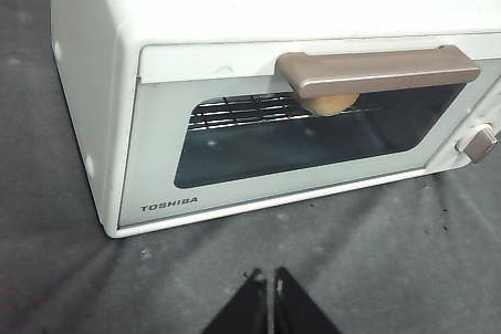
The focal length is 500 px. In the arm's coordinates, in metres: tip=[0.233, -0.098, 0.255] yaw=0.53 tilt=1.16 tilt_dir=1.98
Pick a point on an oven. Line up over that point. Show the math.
Oven: pixel (317, 64)
Where the gripper would land: below the image
Offset right in the image ≈ 0.035 m
Offset up in the image ≈ 0.153 m
Image right, in the arm's axes = (cos(yaw), sin(yaw)) = (cos(0.53), sin(0.53)) = (0.863, 0.506)
Image up, in the arm's axes = (-sin(yaw), cos(yaw)) = (-0.506, 0.863)
Move = offset right × image right + offset up × image up = 0.035 × (0.863, 0.506) + 0.153 × (-0.506, 0.863) = (-0.047, 0.150) m
New position = tip + move = (0.233, -0.098) + (-0.047, 0.150) = (0.186, 0.052) m
Length of the move = √((-0.047)² + 0.150²) = 0.157 m
Lined up before moving (within 0.02 m)? 0.157 ≥ 0.02, so no
